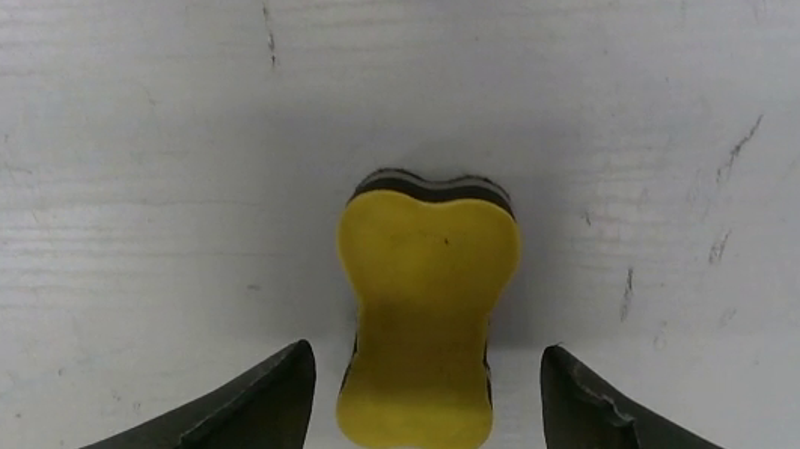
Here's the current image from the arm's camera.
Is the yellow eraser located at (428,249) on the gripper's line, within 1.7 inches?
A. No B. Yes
B
